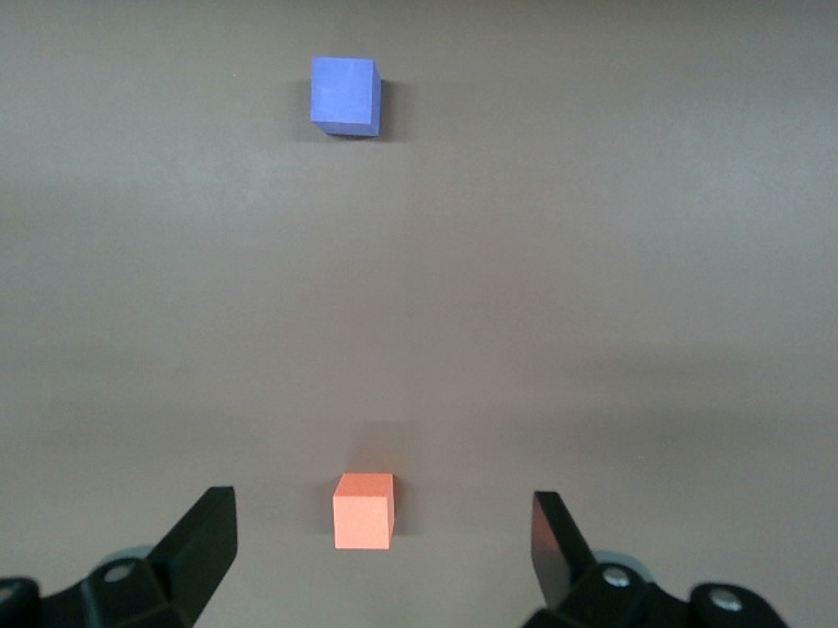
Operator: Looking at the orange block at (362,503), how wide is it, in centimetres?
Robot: Maybe 6.4 centimetres.
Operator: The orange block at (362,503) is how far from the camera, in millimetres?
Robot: That's 549 millimetres.
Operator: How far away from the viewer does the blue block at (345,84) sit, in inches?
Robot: The blue block at (345,84) sits about 18.9 inches away.
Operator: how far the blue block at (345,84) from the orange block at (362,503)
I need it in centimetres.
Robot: Best guess: 43.0 centimetres.
